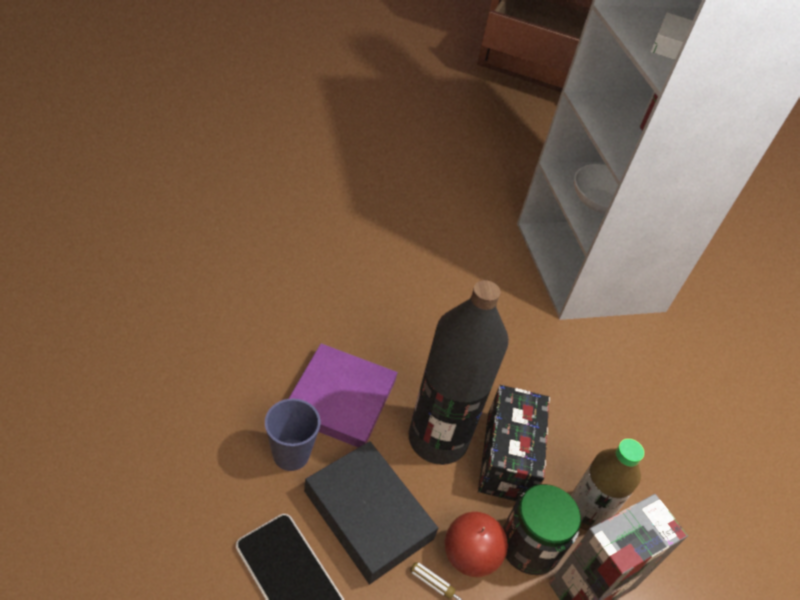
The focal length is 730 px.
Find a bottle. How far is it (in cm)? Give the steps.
Position in the image: (608, 483)
Edges: (588, 469), (626, 498)
Apparent size = √((626 - 588)² + (498 - 469)²) = 48 px
Physical size ≈ 5.6 cm
Depth = focal length · physical size / apparent size = 730 · 5.6 / 48 = 85.2 cm
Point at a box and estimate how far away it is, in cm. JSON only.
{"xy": [619, 553], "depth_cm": 78.0}
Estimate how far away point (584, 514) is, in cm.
94.7
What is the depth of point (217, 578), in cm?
86.3
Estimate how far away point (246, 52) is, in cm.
164.3
